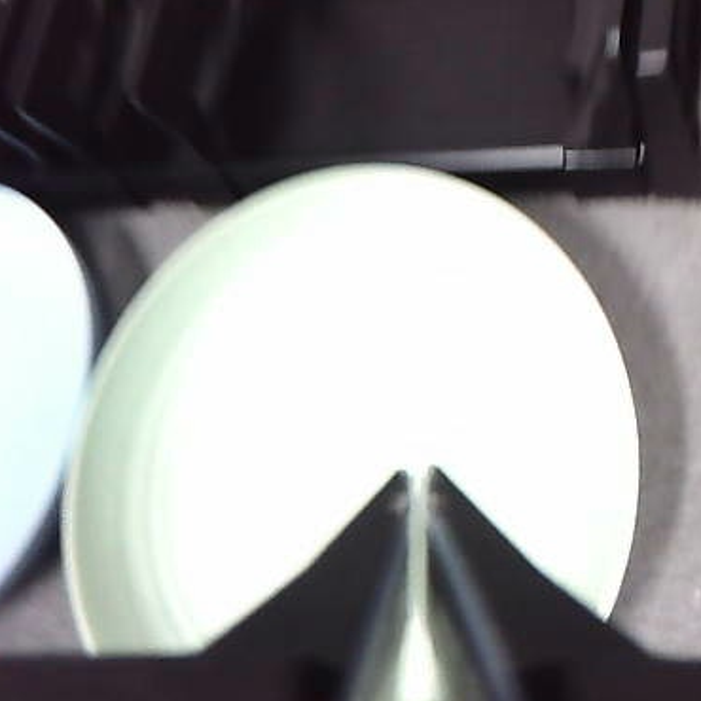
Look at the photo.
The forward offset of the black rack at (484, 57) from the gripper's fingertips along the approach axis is 8.3in.
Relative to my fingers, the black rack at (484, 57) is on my right.
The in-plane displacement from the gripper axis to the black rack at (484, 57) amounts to 0.9in right and 2.0in up.
